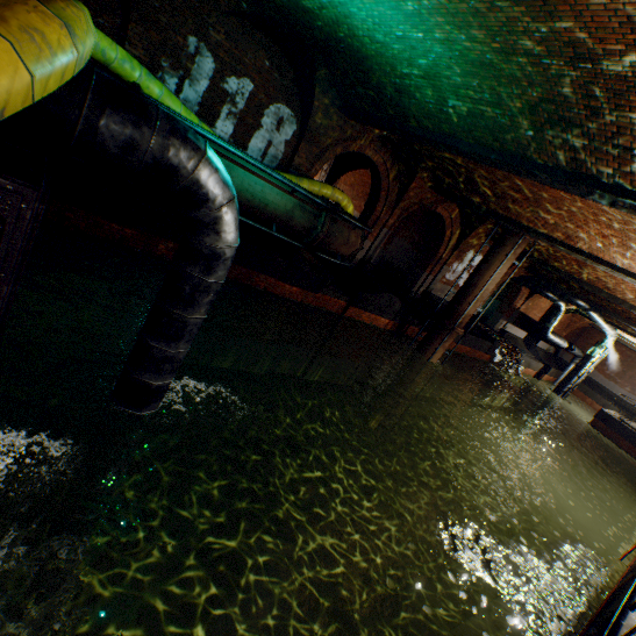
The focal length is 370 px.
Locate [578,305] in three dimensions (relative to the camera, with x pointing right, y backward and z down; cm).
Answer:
(1413, -2006, -70)

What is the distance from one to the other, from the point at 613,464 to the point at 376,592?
2045cm

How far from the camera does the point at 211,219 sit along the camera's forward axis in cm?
379

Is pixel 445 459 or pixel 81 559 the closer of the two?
pixel 81 559

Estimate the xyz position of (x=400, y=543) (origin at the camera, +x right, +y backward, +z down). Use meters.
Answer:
(2.51, -11.27, 6.85)

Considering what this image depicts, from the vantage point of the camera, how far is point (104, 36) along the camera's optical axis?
18.5 feet

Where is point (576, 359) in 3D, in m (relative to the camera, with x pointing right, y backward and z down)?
(20.88, -29.90, 3.38)

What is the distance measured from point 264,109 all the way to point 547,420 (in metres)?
34.9

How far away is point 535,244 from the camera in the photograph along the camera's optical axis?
44.8ft

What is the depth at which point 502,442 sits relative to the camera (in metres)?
24.1

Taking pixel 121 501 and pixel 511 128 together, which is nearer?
pixel 511 128

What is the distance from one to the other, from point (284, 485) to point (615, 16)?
1129cm

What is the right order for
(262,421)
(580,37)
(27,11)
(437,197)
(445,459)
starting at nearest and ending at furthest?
(27,11) → (580,37) → (262,421) → (437,197) → (445,459)

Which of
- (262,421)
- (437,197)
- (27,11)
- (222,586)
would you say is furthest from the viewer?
(437,197)

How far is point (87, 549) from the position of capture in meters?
6.89

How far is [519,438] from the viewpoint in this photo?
1036 inches

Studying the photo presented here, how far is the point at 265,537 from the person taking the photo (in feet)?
29.1

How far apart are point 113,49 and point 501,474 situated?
22526 millimetres

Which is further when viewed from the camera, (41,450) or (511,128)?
(41,450)

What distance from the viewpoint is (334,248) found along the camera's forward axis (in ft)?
31.1

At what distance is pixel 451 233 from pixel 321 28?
12198 millimetres

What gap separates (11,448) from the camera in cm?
743

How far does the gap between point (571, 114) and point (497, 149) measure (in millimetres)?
1935
